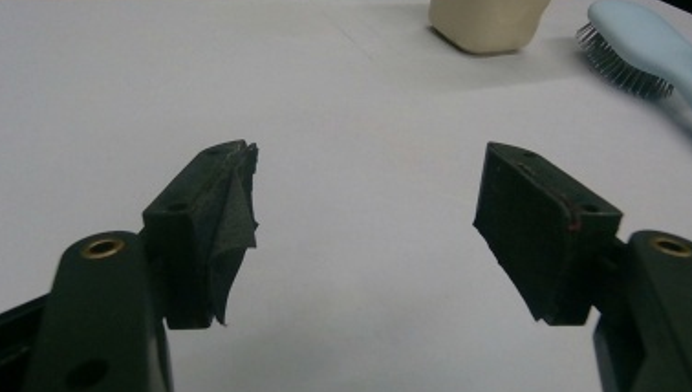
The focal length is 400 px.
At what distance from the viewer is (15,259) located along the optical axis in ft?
0.504

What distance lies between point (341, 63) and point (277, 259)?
19.2 centimetres

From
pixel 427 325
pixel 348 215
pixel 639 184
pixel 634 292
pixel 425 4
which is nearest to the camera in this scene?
pixel 634 292

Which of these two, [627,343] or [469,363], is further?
[469,363]

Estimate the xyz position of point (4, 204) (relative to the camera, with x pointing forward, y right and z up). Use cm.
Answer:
(17.2, -14.9, -0.4)

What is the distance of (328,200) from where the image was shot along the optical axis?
19.9 centimetres

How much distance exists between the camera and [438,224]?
0.197 m

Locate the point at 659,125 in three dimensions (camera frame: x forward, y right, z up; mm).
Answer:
(304, 243, 54)

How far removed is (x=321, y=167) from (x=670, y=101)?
32.3cm

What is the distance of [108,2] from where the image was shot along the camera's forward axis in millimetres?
338

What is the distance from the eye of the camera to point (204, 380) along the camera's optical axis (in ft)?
0.431

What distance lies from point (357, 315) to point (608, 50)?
35.3cm

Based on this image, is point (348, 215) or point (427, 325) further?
point (348, 215)

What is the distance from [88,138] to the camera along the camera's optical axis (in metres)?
0.210

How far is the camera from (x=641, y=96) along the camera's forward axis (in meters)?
0.338

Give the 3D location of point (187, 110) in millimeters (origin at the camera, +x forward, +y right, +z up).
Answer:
(238, -95, 51)

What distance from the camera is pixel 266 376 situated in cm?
13.5

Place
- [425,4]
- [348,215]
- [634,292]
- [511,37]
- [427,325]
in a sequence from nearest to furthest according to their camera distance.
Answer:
[634,292] → [427,325] → [348,215] → [511,37] → [425,4]

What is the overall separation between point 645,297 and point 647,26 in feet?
1.282

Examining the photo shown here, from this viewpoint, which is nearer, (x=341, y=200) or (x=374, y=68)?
(x=341, y=200)

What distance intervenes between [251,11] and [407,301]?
0.312 metres

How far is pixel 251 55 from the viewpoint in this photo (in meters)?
0.300

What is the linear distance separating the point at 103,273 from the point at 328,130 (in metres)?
0.187
